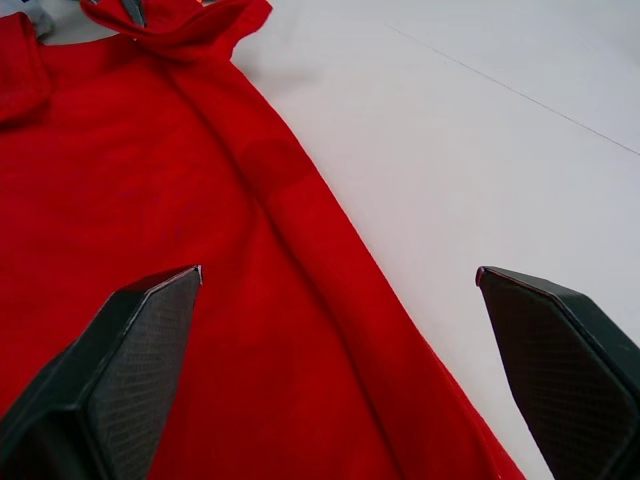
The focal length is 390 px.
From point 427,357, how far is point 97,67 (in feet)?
0.93

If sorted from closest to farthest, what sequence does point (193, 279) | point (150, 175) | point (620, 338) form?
point (620, 338)
point (193, 279)
point (150, 175)

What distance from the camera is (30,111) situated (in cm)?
22.6

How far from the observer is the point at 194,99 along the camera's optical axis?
0.782 feet

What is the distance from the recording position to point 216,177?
0.681ft

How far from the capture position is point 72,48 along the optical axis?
0.28 meters

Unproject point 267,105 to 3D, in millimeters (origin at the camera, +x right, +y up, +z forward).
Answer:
(-30, 77, 228)

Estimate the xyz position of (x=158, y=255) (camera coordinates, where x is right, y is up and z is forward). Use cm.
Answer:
(-7.2, -0.8, 17.6)

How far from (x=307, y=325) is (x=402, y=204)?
0.275 ft

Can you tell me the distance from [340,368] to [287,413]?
0.084ft

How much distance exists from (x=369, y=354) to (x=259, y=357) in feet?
0.13

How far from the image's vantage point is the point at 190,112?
24.2 cm

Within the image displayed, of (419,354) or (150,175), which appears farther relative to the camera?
(150,175)

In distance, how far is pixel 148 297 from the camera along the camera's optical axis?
70mm

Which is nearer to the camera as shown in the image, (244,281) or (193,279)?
(193,279)

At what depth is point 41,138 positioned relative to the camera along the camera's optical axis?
219 millimetres

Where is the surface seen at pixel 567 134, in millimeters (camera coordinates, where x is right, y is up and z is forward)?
(156, 64, 243)

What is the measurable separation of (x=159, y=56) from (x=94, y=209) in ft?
0.43

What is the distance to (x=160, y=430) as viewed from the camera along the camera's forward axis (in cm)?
7.5

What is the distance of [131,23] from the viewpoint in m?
0.26

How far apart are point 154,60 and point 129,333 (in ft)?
0.87

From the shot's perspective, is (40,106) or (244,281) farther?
(40,106)

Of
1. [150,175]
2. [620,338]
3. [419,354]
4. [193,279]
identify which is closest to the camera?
[620,338]
